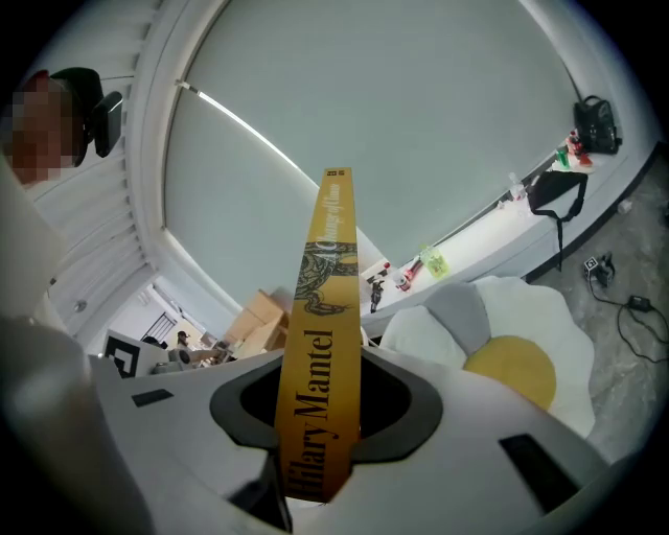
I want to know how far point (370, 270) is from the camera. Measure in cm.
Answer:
114.5 cm
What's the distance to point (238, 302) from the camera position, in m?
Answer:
1.730 m
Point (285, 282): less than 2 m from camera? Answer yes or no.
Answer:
yes
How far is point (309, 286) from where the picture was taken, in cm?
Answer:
9.2 cm
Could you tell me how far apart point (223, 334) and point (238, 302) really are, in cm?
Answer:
126.7 cm
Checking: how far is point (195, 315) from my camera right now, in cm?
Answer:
226.3 cm
